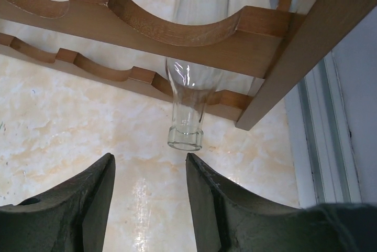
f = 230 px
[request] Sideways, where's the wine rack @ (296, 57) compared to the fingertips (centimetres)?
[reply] 6.5 centimetres to the right
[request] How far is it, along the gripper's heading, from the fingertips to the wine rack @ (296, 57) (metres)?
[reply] about 0.006 metres
